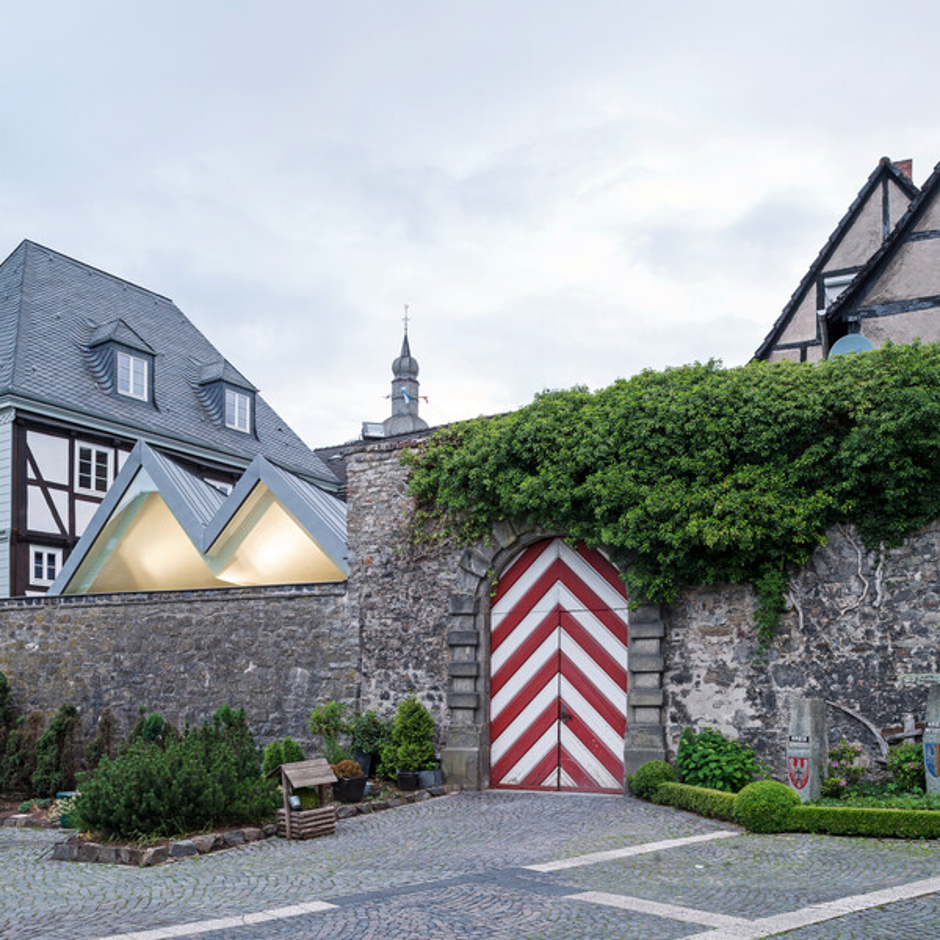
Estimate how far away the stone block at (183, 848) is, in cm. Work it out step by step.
Edges: (168, 853), (196, 848)
Physical span ≈ 22.6 cm
Span in the image = √((196 - 168)² + (853 - 848)²) = 28 px
Focal length ≈ 1100 px
Depth = focal length × physical span / span in the image = 1100 × 22.6 / 28 = 887.9 cm
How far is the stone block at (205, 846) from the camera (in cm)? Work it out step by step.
Edges: (193, 845), (219, 845)
Physical span ≈ 20.9 cm
Span in the image = 219 - 193 = 26 px
Depth = focal length × physical span / span in the image = 1100 × 20.9 / 26 = 884.2 cm
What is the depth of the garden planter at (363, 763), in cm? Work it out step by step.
Edges: (363, 751), (363, 776)
Physical span ≈ 28.0 cm
Span in the image = 776 - 751 = 25 px
Depth = focal length × physical span / span in the image = 1100 × 28.0 / 25 = 1232.0 cm
